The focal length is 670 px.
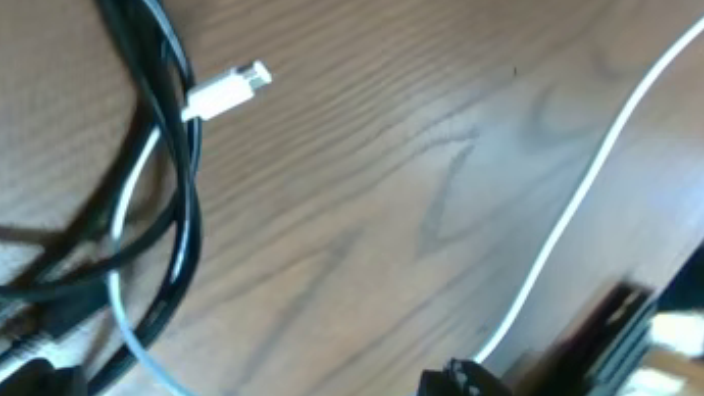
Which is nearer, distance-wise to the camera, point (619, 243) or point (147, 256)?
point (147, 256)

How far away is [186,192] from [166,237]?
0.022 m

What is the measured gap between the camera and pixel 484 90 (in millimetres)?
329

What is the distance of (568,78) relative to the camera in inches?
15.34

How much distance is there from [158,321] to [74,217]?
4.7 centimetres

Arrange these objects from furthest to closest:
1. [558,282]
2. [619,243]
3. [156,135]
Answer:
[619,243], [558,282], [156,135]

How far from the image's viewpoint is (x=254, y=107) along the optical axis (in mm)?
224

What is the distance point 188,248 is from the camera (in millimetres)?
208

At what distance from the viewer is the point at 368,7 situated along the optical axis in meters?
0.253

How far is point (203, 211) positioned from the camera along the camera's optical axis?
8.61 inches

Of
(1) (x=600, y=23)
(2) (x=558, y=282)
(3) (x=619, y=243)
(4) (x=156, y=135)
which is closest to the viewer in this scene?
(4) (x=156, y=135)

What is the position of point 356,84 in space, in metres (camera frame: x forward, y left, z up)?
(0.260, -0.001, 0.044)

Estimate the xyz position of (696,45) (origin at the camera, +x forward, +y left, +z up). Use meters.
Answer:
(0.532, -0.256, 0.115)

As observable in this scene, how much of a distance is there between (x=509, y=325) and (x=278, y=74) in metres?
0.250

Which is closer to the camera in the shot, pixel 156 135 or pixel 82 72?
pixel 82 72

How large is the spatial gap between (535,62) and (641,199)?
0.717 ft

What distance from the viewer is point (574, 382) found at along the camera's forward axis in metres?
0.479

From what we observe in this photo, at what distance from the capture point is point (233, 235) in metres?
0.232

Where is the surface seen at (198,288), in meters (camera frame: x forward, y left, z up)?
(0.227, 0.053, -0.031)

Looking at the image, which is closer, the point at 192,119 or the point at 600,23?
the point at 192,119

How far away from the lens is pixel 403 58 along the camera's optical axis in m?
0.277

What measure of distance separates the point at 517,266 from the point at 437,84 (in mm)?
148

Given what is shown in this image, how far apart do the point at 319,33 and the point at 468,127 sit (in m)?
0.113
